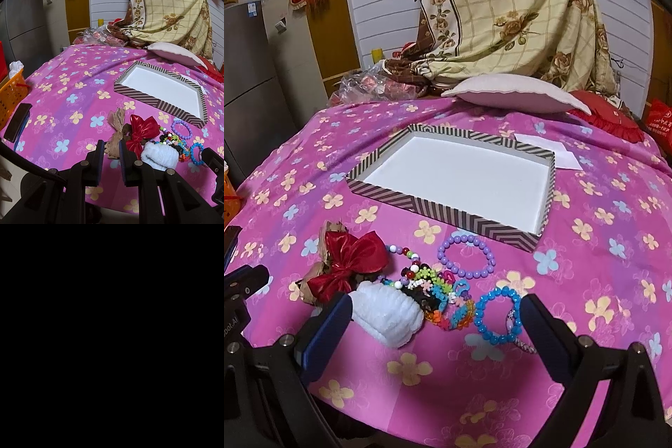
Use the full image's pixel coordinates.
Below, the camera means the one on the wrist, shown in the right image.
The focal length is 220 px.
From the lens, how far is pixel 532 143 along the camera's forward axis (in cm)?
44.9

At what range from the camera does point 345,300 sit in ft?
0.314

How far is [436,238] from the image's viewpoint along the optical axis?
293 mm

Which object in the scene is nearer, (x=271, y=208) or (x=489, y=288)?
(x=489, y=288)

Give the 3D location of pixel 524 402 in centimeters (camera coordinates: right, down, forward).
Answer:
(8.2, 17.9, 15.1)

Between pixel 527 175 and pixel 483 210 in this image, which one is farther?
pixel 527 175

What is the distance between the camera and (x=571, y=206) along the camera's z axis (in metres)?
0.324

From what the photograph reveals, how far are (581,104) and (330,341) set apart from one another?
2.326 ft

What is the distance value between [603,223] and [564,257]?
12.2 cm

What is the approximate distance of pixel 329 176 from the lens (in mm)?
419

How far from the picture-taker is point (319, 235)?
0.873 feet

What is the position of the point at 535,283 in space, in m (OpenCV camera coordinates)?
(0.108, 0.072, 0.240)

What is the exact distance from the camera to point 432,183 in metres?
0.371

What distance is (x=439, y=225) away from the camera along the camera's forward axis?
0.309m

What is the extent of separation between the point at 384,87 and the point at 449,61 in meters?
0.329

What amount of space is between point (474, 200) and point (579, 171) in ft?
0.852

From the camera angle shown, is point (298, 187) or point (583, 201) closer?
point (583, 201)

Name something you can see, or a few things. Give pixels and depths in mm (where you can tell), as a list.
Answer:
- white fluffy band [387,317]
- pink floral cloth [619,240]
- purple bead bracelet [467,256]
- blue bead bracelet [498,316]
- striped tray [444,212]: 289 mm
- pale cushion [515,91]: 479 mm
